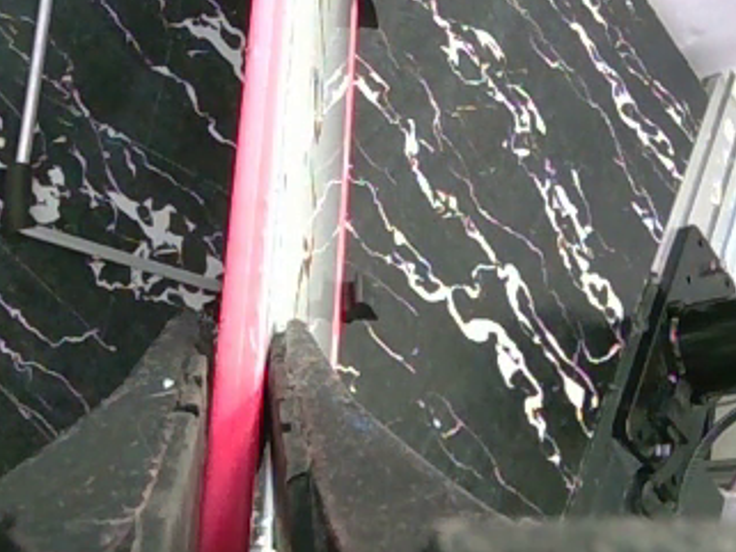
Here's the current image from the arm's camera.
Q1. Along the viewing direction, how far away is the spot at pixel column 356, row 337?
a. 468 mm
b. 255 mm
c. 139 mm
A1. a. 468 mm

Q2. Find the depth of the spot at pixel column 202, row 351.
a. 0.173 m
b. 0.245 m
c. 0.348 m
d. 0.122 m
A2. d. 0.122 m

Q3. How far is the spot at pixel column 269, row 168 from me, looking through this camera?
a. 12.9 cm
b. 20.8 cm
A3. a. 12.9 cm

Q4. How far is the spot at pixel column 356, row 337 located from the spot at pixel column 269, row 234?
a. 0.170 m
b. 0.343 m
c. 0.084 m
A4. b. 0.343 m

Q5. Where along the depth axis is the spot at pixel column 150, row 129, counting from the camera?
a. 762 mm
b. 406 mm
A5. b. 406 mm

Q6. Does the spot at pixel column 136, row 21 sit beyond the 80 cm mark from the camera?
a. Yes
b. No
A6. b. No

